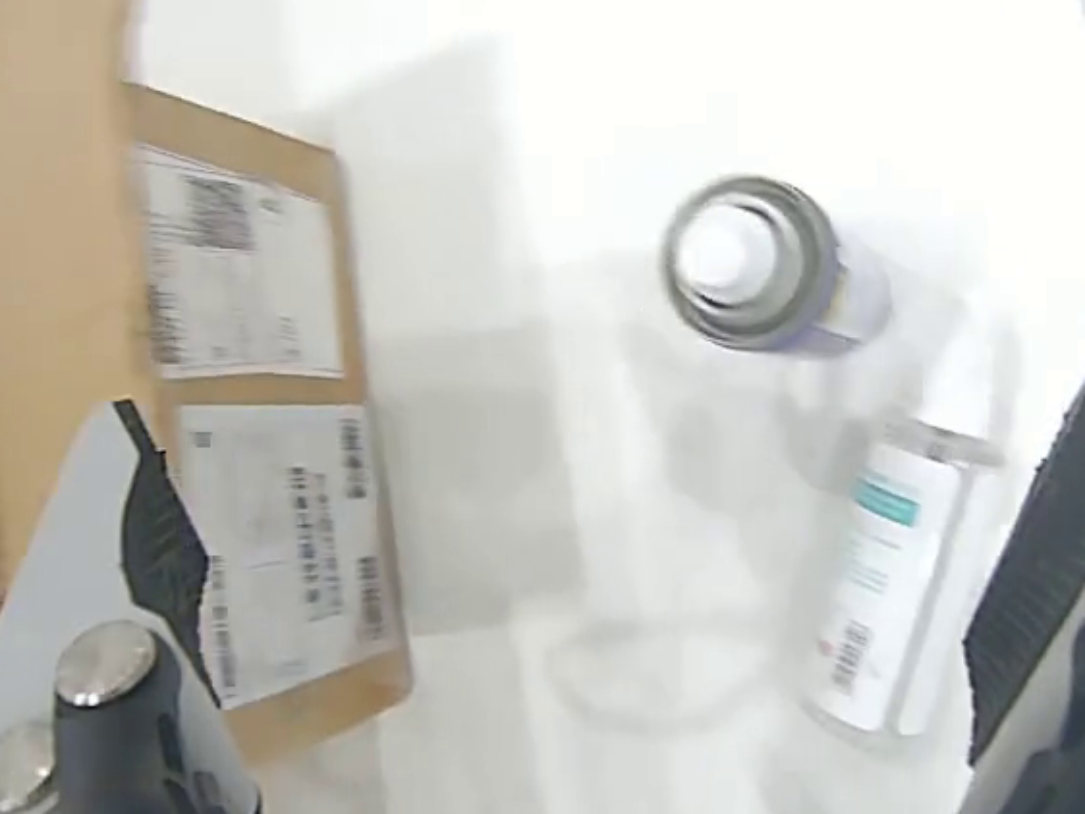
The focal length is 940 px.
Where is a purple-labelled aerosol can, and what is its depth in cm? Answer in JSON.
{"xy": [757, 263], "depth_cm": 22.0}
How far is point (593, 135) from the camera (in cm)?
35.2
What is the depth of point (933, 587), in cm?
26.9
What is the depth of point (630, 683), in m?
0.331
